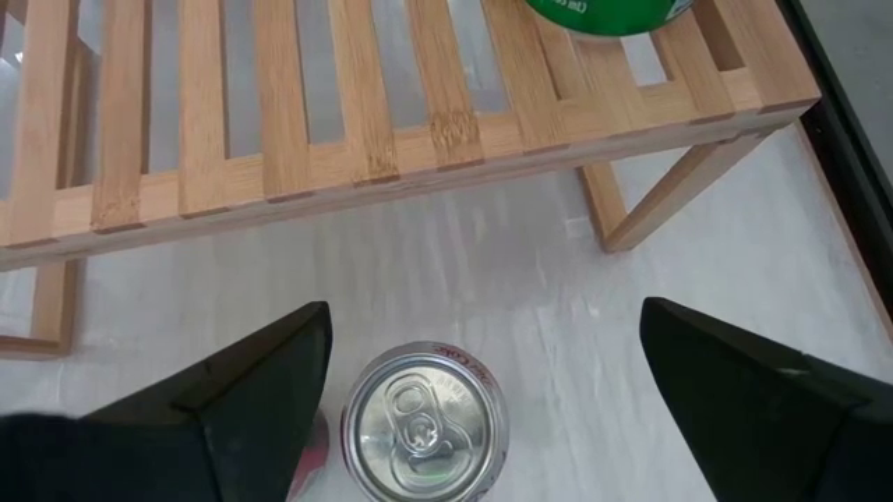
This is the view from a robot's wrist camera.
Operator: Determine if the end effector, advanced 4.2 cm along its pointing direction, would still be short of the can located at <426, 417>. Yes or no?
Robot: No
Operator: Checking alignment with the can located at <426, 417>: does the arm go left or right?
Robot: left
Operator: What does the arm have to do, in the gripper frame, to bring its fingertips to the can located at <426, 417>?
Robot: Left: 1.7 cm; down: 5.5 cm; forward: 3.2 cm
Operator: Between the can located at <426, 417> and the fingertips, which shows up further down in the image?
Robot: The can located at <426, 417>
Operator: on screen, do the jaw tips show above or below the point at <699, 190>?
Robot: Below
